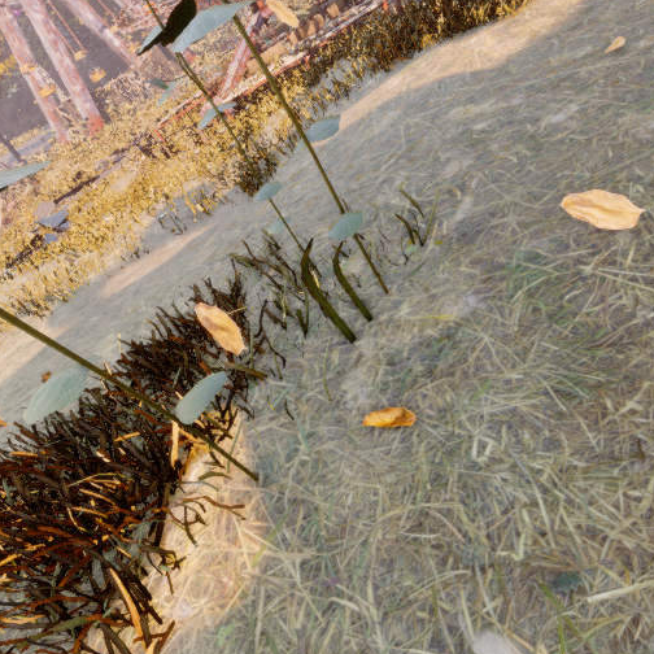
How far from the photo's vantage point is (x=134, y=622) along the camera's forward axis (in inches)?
73.2

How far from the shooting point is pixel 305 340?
10.1 feet

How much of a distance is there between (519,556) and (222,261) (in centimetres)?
464

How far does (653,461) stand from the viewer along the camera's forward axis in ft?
4.73

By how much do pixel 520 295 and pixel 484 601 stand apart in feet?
5.21

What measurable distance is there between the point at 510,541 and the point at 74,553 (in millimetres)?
2416

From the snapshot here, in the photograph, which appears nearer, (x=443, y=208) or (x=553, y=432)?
(x=553, y=432)

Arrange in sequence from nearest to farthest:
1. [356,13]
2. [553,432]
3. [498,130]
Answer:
1. [553,432]
2. [498,130]
3. [356,13]

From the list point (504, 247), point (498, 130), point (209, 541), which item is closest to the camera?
point (209, 541)

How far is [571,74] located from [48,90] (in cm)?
5497

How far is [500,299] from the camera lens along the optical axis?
239 cm

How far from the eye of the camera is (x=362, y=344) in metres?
2.72

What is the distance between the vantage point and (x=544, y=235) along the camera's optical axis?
8.44ft

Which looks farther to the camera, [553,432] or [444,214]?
[444,214]

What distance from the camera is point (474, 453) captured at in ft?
5.95

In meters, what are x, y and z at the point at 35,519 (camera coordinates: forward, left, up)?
(2.68, 1.80, -1.21)

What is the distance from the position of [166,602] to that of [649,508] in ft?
7.27

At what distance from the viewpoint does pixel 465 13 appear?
256 inches

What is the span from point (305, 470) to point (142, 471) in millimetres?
1141

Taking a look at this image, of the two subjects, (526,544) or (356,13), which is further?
(356,13)

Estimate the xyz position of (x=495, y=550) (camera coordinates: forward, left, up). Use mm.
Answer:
(1506, -647, -861)

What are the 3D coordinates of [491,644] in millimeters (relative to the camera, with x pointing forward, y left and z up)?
(1321, -561, -1082)

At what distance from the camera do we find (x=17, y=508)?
291 cm
